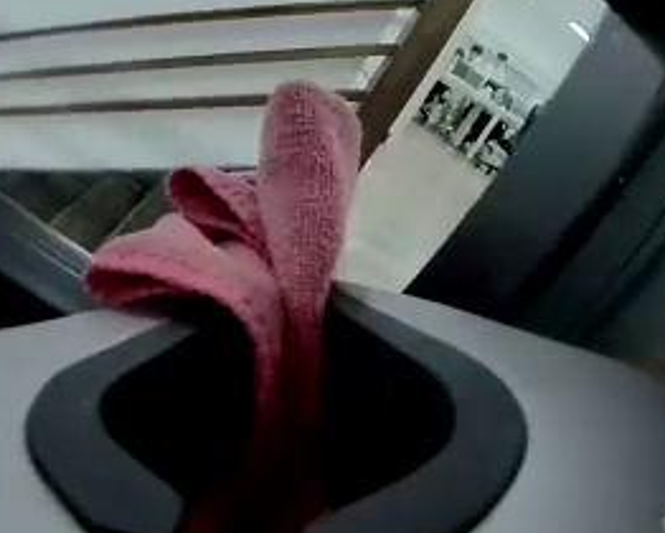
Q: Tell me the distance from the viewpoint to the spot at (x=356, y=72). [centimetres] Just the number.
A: 119.9
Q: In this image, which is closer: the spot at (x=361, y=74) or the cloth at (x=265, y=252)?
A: cloth at (x=265, y=252)
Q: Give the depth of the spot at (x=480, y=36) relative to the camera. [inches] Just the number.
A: 174.2
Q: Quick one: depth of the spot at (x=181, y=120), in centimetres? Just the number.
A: 126.4
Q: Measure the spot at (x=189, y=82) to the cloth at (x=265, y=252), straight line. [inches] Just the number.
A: 53.2
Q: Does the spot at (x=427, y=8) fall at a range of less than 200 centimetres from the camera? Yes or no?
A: Yes
